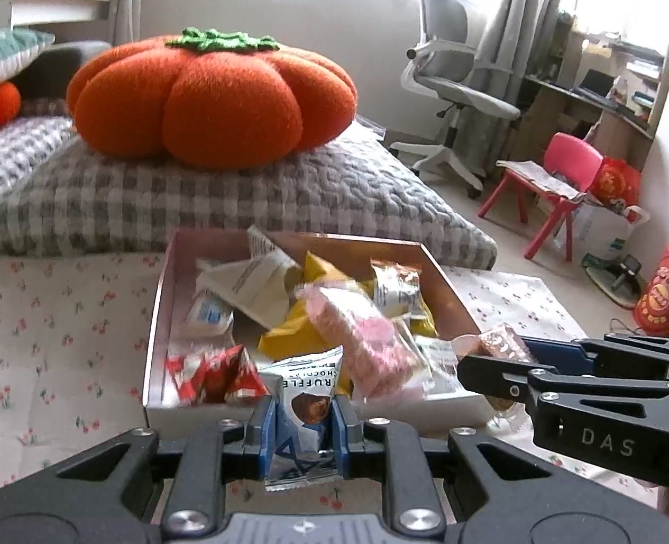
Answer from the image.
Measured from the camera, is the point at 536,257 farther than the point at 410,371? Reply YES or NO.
YES
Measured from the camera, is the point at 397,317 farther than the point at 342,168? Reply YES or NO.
NO
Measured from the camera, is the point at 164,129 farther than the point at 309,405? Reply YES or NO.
YES
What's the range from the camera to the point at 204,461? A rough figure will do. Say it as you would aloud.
eight centimetres
